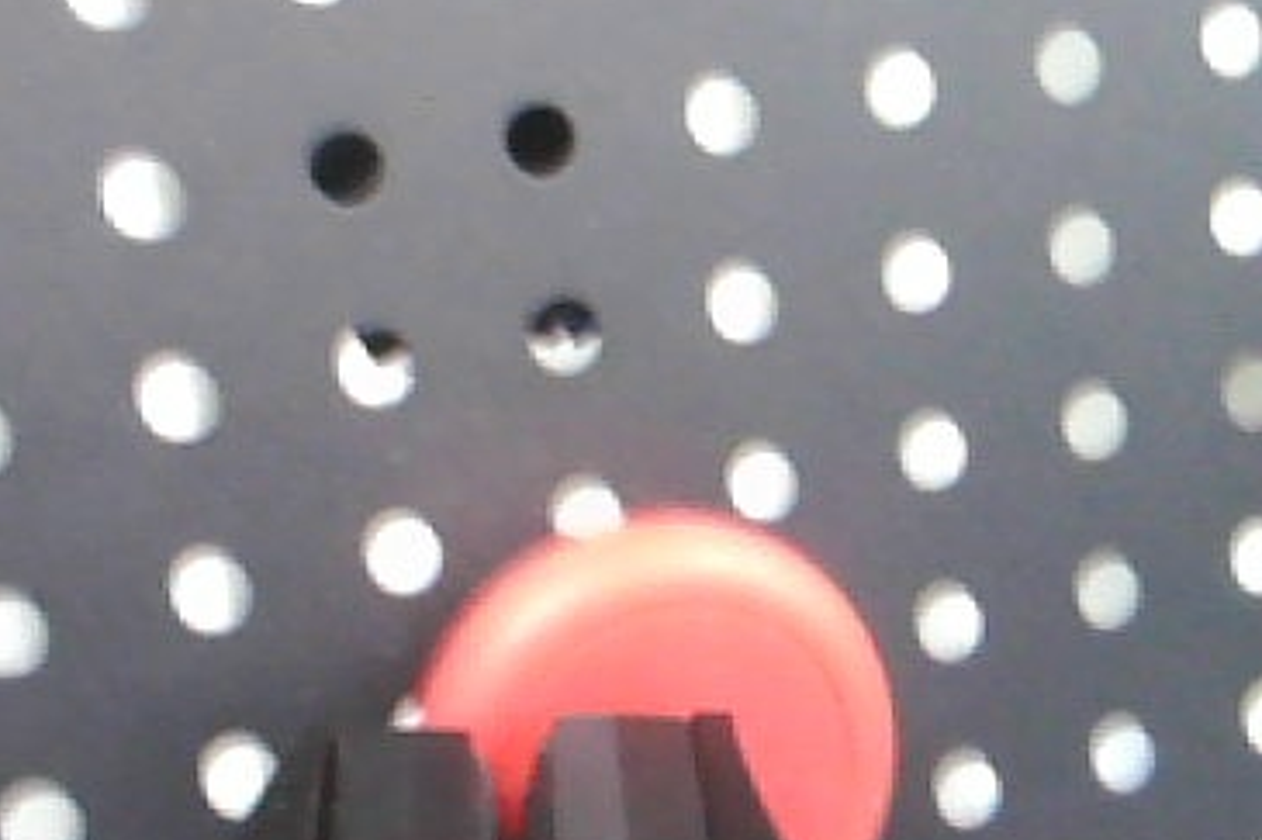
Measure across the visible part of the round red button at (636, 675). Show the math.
True size ~ 3.9 cm
Endpoints: (451, 624), (901, 748)
Apparent size = sqrt((901 - 451)**2 + (748 - 624)**2) = 467 px
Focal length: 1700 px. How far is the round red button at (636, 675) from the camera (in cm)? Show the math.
Depth = focal length * true size / apparent size = 1700 * 3.9 / 467 = 14.2 cm
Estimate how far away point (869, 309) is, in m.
0.15
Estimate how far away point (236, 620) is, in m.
0.14
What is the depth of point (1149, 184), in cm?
15.4
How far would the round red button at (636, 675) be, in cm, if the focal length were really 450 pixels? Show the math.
Depth = focal length * true size / apparent size = 450 * 3.9 / 467 = 3.8 cm
